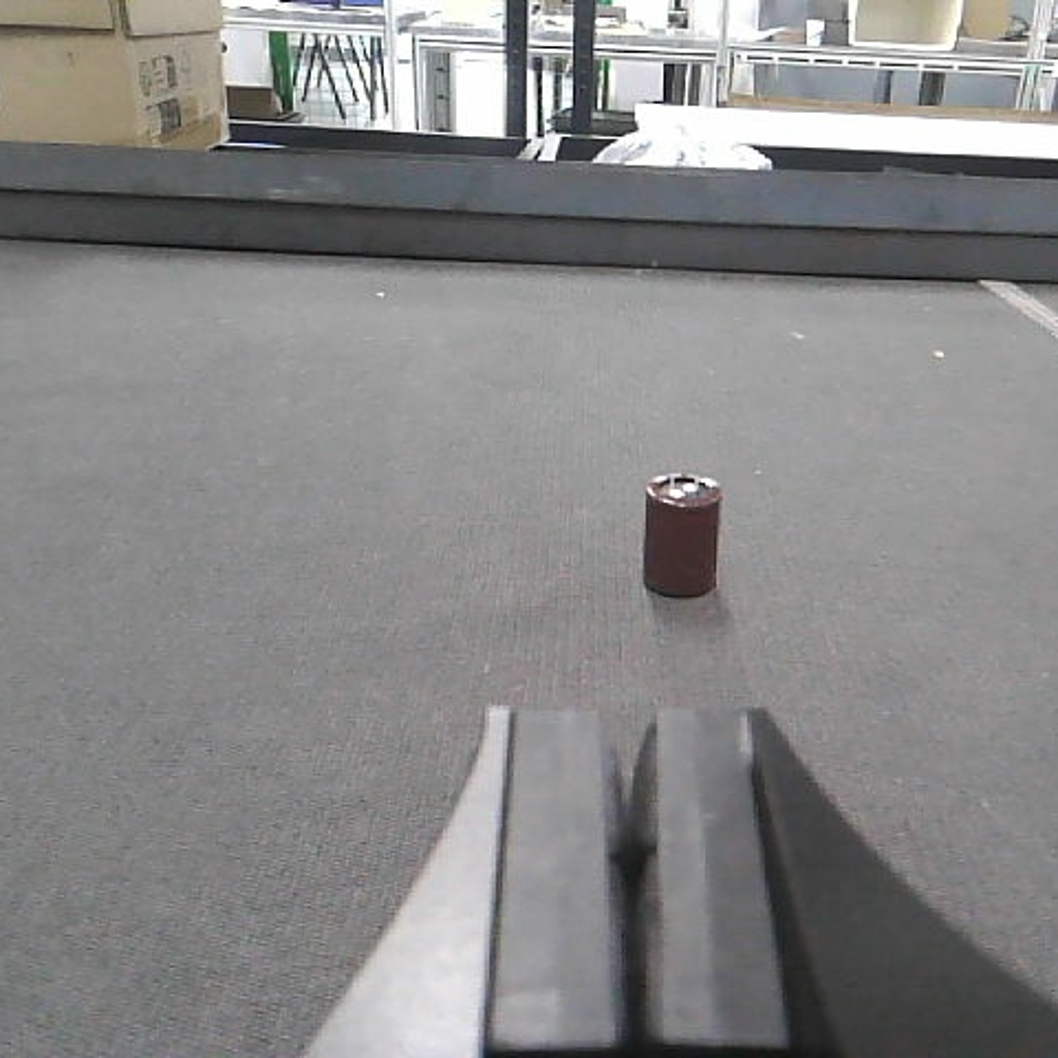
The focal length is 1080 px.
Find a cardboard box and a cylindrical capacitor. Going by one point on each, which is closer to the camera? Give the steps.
Cardboard box: pixel (51, 71), depth ≈ 86.0 cm
Cylindrical capacitor: pixel (684, 501), depth ≈ 41.5 cm
Comparison: 41.5 < 86.0
Closer: cylindrical capacitor
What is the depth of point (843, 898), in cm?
8.3
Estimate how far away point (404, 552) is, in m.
0.449
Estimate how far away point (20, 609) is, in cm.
39.7
